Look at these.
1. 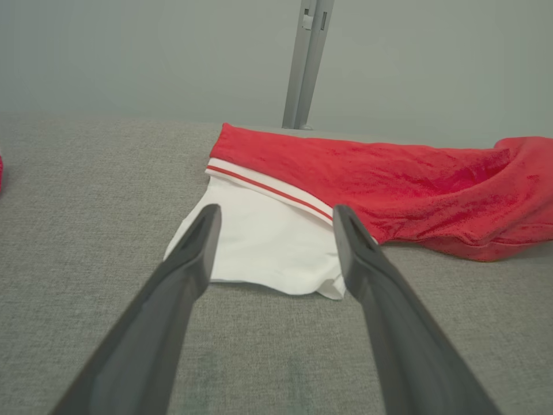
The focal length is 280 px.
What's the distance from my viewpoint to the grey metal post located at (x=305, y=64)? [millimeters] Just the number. 652
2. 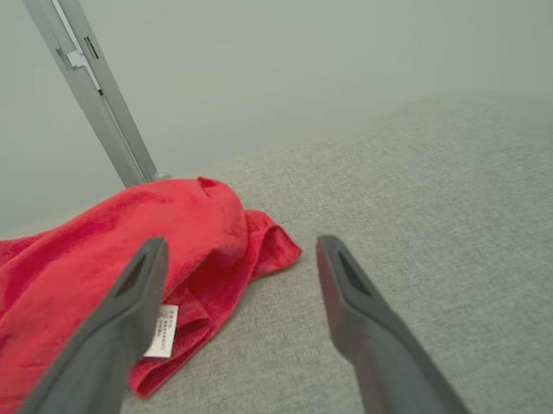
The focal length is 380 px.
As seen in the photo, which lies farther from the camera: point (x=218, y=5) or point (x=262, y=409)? point (x=218, y=5)
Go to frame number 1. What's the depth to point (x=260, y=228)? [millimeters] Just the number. 223
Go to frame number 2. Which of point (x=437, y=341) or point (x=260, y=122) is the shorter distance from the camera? point (x=437, y=341)
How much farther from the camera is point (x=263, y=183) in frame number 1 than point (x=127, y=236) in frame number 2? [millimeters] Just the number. 41
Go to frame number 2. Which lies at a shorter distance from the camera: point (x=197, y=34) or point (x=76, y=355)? point (x=76, y=355)
